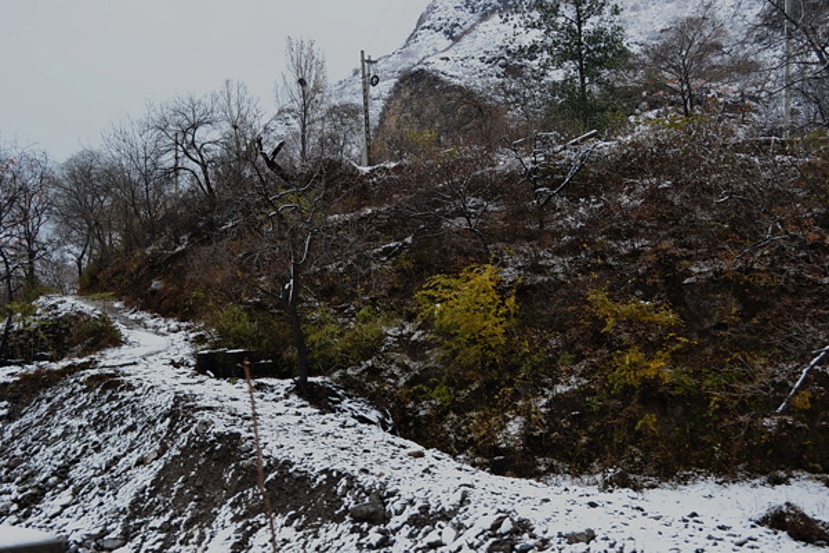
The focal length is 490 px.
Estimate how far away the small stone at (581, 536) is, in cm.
467.6
